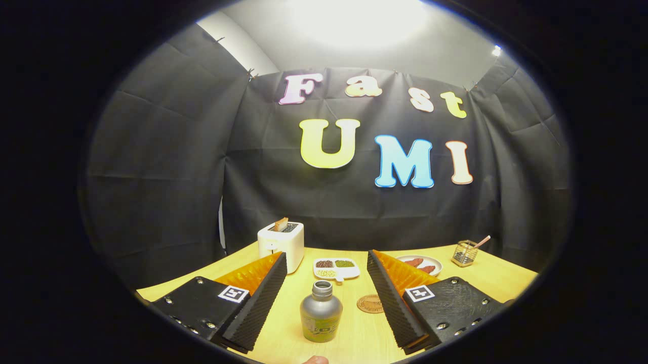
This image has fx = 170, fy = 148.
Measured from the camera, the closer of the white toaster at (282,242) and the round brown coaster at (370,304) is the round brown coaster.
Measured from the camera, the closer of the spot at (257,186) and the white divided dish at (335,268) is the white divided dish at (335,268).
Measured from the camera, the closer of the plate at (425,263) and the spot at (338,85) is the plate at (425,263).
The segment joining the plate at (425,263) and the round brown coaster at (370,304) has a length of 30.8 centimetres.
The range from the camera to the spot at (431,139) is 76.4 centimetres.
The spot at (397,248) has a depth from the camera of 74.1 centimetres.
